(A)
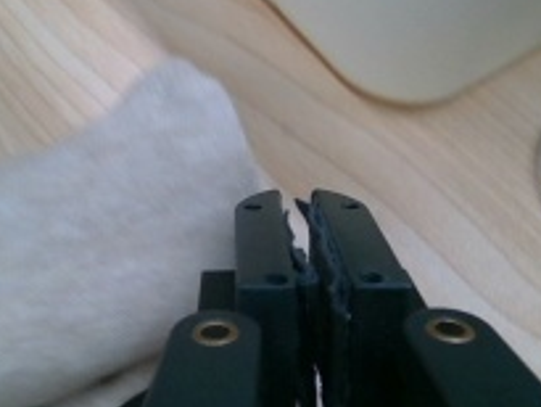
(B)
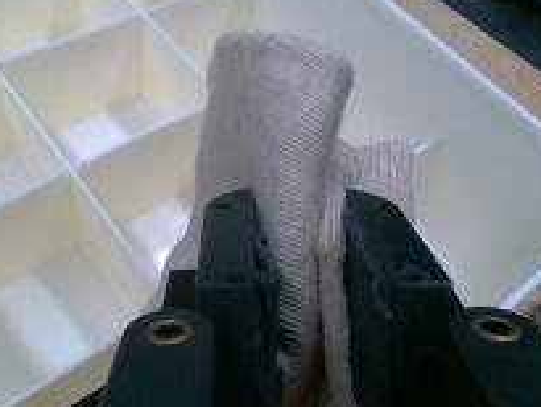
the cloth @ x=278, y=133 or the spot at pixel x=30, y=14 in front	The cloth @ x=278, y=133
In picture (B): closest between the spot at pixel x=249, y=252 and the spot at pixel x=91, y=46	The spot at pixel x=249, y=252
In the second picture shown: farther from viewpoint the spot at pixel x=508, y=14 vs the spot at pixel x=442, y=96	The spot at pixel x=508, y=14
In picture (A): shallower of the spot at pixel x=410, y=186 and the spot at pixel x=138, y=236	The spot at pixel x=138, y=236
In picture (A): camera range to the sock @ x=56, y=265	4.0 inches
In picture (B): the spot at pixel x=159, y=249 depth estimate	8.8 inches
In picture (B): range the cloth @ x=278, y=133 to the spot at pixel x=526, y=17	78.8 inches
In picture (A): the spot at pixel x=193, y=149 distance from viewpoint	3.8 inches
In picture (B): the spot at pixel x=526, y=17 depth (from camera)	72.3 inches
